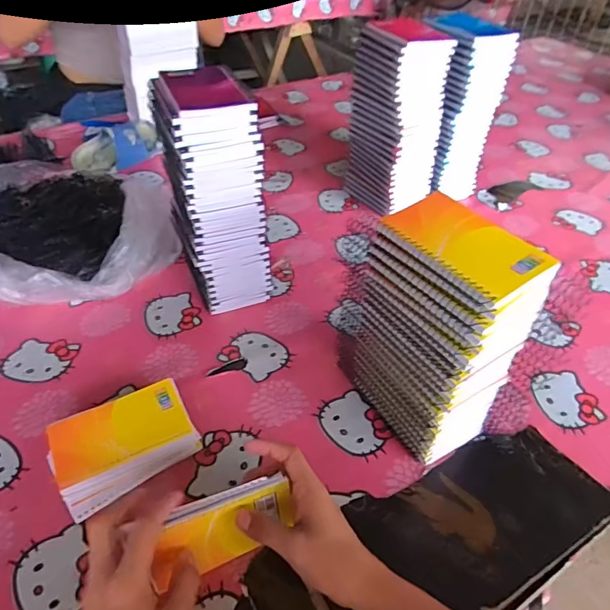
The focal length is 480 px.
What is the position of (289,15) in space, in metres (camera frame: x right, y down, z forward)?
(-0.075, -1.395, 2.291)

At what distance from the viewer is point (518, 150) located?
1.095m

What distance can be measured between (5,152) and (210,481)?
933 millimetres

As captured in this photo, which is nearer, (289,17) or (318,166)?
(318,166)

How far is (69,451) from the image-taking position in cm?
47.2

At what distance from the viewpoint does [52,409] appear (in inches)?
22.14

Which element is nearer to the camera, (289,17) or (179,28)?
(179,28)

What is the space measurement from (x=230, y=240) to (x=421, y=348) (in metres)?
0.294

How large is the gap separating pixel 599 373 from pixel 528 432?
15.0 centimetres

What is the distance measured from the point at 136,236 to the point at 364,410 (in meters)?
0.411

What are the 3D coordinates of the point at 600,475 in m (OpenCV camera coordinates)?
(0.323, 0.186, 0.520)

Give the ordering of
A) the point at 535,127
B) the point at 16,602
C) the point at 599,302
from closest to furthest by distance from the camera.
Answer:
the point at 16,602
the point at 599,302
the point at 535,127

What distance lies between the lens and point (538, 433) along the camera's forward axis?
545 millimetres

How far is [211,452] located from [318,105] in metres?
1.014

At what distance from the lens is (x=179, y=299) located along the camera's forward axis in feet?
2.316

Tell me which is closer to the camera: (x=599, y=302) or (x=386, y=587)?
(x=386, y=587)

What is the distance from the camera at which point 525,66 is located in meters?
1.553

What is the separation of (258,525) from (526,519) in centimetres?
27.4

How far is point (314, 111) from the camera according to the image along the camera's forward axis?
4.043 ft

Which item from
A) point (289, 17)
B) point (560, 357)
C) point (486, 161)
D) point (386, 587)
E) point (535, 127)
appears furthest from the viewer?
point (289, 17)

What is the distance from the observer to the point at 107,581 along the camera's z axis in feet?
1.129

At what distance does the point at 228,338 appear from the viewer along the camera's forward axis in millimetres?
648

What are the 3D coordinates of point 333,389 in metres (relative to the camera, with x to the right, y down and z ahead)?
(0.035, 0.104, 0.583)
